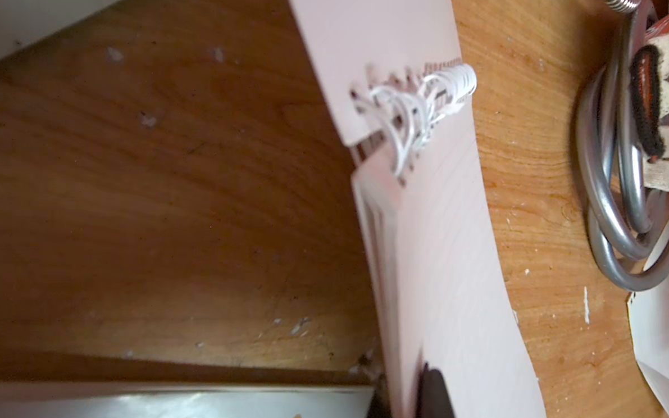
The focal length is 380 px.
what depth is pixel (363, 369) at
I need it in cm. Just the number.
16.1
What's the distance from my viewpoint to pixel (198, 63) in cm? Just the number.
12.1
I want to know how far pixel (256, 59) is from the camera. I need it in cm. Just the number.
13.0
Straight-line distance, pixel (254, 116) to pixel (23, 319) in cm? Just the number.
7.7
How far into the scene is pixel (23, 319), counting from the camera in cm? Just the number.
10.6
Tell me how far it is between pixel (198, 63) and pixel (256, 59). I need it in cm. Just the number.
1.9
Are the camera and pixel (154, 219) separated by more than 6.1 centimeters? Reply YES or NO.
YES.
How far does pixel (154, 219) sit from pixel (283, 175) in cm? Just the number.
4.1
